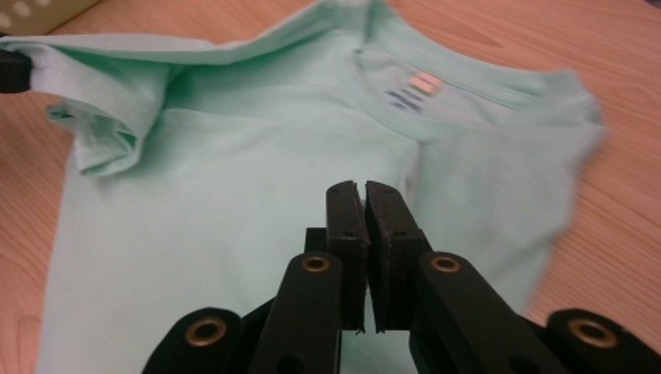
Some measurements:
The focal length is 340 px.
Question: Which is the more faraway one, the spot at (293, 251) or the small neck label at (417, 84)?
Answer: The small neck label at (417, 84)

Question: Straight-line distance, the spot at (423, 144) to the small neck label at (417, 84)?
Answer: 4.4 centimetres

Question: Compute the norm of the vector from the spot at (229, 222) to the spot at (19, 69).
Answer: 11.9 centimetres

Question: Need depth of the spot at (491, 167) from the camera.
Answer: 15.0 centimetres

